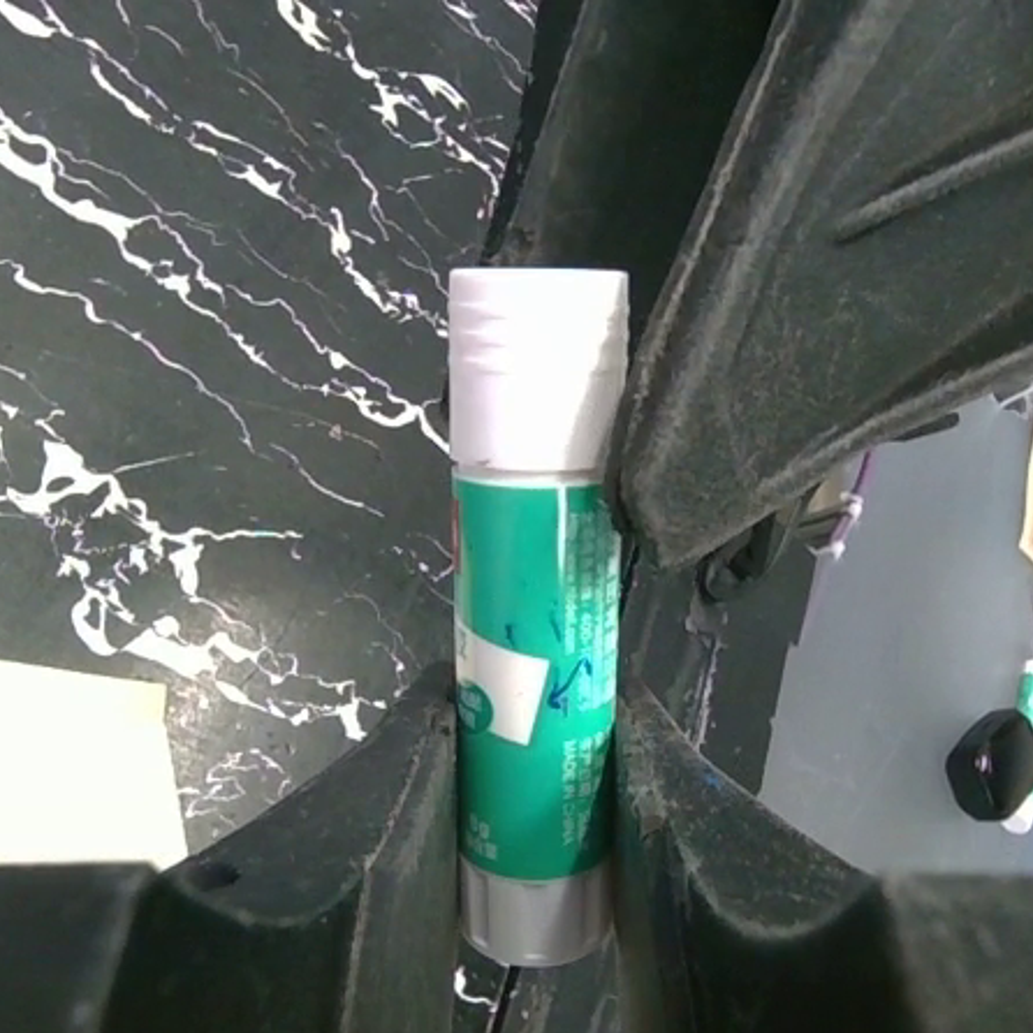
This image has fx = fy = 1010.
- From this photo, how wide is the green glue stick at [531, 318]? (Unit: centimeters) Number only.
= 1.8
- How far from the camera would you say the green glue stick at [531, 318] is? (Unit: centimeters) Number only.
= 10.2
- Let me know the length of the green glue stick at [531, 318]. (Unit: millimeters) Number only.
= 79
